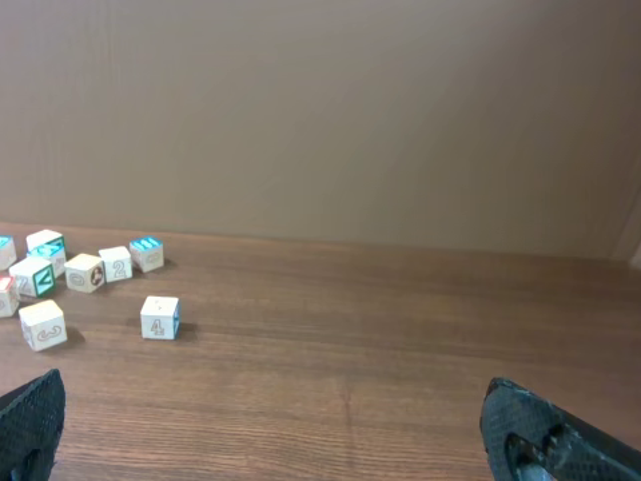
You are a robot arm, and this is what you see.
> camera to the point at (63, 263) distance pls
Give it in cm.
47.6 cm
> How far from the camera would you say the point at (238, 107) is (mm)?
558 mm
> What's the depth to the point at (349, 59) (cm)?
54.8 cm
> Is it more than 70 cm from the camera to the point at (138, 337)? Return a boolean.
false
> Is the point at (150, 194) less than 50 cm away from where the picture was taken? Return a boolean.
false
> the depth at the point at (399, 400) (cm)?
36.9 cm
